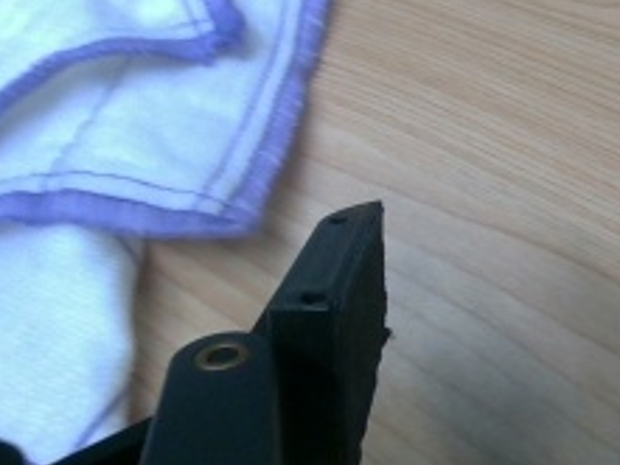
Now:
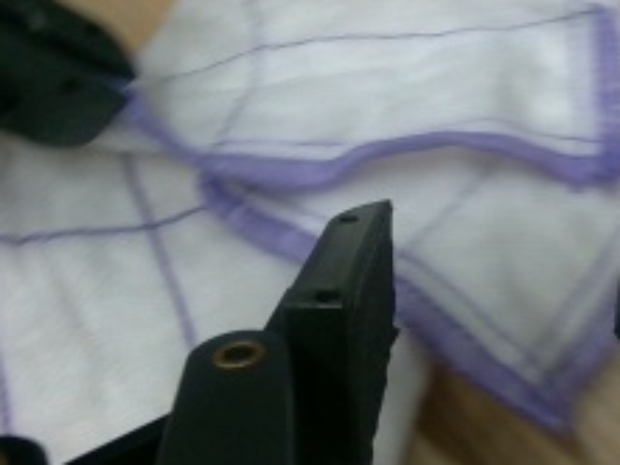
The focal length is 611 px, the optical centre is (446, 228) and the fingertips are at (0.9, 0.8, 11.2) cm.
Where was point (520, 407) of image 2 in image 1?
[203, 231]
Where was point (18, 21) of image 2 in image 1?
out of view
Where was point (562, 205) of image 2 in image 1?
[198, 81]
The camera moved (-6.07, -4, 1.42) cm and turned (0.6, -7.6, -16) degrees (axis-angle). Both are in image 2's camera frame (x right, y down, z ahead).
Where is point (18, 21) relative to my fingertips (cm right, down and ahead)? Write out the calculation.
Same point in image 1: out of view, so can't triangulate
Depth by eye ≈ 13.8 cm
Right of the camera ≈ -9.8 cm
Down from the camera ≈ -4.8 cm
From the fingertips = (right, down, depth) − fingertips = (-9.8, -4.8, 13.8) − (0.9, 0.8, 11.2) = (-10.7, -5.6, 2.6) cm
Between the fingers? no
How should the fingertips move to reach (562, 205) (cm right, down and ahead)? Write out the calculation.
Same point in image 1: (198, 81)
Lens distortion: small
With the camera's turn undone = (198, 81) rotated by (-0.6, 7.6, 16) degrees = (334, 44)
Parallax in x = 334 − 562 = -228 px
Pixels from centre = 334 − 446 = -112 px
Depth = (focal length × move right − pixels from centre × move ahead) ÷ parallax = (611 × (-6.07) − (-112) × 1.42) ÷ (-228) = (-3708.77 − (-159.04)) ÷ (-228) = -3549.73 ÷ (-228) = 15.6 cm
Right of the camera = (x − centre x) × depth ÷ focal length = (562 − 446) × 15.6 ÷ 611 = 3.0 cm
Down from the camera = (y − centre y) × depth ÷ focal length = (205 − 228) × 15.6 ÷ 611 = -0.6 cm
From the fingertips = (right, down, depth) − fingertips = (3.0, -0.6, 15.6) − (0.9, 0.8, 11.2) = (2.1, -1.4, 4.4) cm
Between the fingers? no
